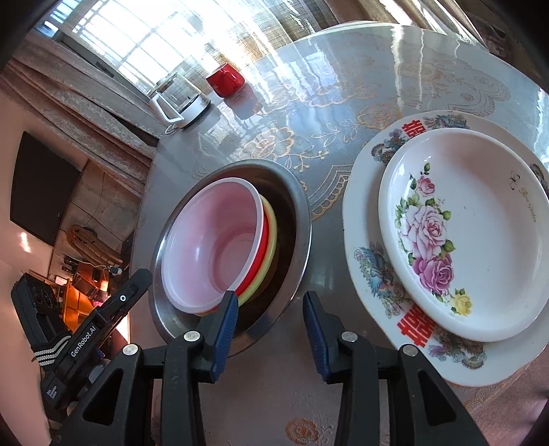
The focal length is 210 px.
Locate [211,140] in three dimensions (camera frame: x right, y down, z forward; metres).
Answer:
(-0.120, -0.203, 0.388)

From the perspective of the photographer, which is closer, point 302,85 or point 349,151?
point 349,151

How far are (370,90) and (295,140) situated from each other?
143 mm

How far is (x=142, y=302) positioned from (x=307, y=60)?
0.619 m

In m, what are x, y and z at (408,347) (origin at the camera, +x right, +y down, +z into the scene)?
(0.056, 0.044, 0.063)

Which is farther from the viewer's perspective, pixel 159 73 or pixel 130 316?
pixel 159 73

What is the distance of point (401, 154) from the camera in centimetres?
12.0

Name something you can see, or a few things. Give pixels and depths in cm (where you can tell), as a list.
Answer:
- basin (302, 209): 13.1 cm
- pink bowl (213, 237): 19.6 cm
- large patterned plate (374, 271): 10.6 cm
- yellow bowl (273, 226): 13.9 cm
- rose plate (480, 237)

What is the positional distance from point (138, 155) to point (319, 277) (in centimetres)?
116.7

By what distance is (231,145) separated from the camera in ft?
1.077

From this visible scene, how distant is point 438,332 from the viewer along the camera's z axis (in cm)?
7.4

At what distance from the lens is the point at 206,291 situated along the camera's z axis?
0.569ft

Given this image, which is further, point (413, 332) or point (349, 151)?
point (349, 151)

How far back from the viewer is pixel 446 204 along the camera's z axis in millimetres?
108

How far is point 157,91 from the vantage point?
0.415m

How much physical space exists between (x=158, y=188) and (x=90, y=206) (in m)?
1.252

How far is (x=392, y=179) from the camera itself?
0.119 metres

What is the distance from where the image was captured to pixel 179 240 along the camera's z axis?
0.186 meters
